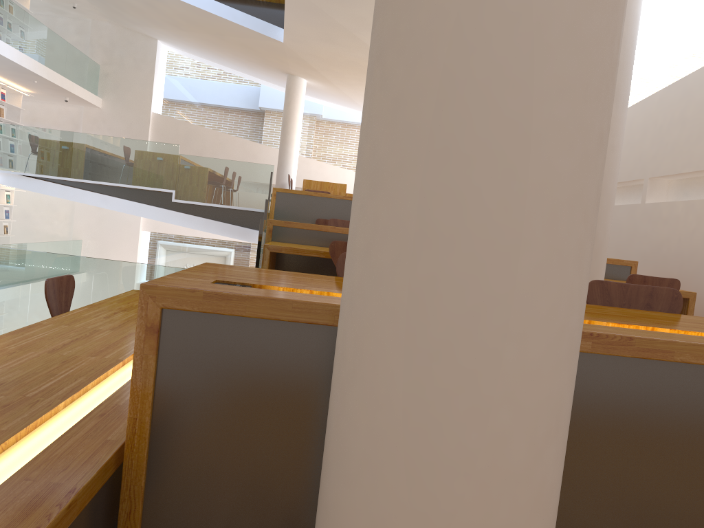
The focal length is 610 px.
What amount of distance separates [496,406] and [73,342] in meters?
1.90

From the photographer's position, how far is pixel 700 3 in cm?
569

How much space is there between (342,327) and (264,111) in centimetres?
1450

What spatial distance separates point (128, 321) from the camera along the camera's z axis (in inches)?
112

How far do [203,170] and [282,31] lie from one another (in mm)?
2678

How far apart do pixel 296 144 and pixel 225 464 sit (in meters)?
12.0

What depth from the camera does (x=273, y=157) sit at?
48.3 feet

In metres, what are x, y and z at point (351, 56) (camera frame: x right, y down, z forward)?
(-0.01, -3.41, 10.03)

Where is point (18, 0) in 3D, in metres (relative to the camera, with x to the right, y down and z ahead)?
(-7.06, -5.59, 12.93)

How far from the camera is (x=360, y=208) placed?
3.35ft

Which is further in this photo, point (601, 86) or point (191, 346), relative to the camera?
point (191, 346)

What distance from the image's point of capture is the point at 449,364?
91cm

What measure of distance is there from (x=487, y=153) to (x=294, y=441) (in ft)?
2.64

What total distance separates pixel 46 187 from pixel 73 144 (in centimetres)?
85

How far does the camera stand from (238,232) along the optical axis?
10387mm

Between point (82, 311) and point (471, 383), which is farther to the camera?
point (82, 311)

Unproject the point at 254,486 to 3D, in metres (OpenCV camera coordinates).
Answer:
(-0.22, 0.50, 1.37)

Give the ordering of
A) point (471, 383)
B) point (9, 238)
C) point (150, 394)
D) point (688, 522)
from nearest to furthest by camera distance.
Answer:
point (471, 383) < point (150, 394) < point (688, 522) < point (9, 238)

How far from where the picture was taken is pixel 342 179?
48.7 ft

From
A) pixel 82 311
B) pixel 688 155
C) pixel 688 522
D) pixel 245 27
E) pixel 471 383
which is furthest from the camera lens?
pixel 245 27

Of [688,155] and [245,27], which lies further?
[245,27]

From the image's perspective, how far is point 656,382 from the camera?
140 cm

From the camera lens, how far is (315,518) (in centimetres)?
138
